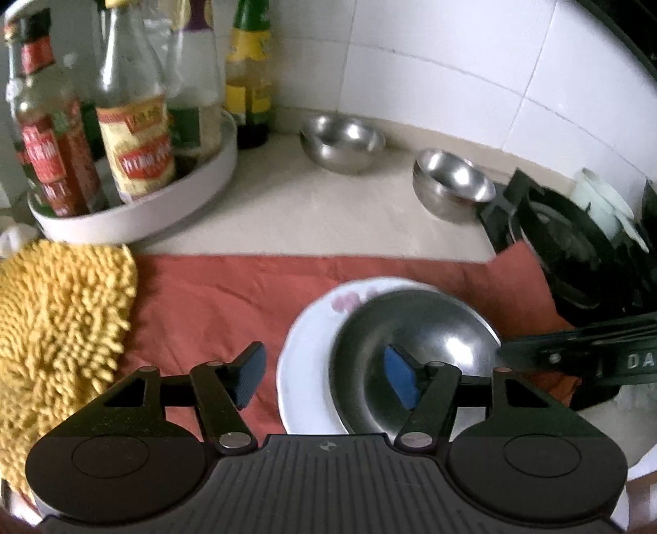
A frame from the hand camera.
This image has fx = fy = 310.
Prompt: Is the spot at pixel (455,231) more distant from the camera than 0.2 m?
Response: Yes

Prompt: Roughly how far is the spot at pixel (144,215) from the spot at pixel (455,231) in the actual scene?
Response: A straight line from the spot at pixel (144,215) to the spot at pixel (455,231) would be 0.347 m long.

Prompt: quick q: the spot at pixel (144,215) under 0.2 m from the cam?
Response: No

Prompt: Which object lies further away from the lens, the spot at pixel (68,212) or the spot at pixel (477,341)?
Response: Out of the spot at pixel (68,212) and the spot at pixel (477,341), the one further from the camera is the spot at pixel (68,212).

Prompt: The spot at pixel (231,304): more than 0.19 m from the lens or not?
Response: Yes

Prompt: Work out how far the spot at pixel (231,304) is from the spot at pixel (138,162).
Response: The spot at pixel (138,162) lies at a distance from the spot at pixel (231,304) of about 0.149 m.

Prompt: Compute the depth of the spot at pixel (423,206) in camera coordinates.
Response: The scene depth at the spot at pixel (423,206) is 0.379 m.

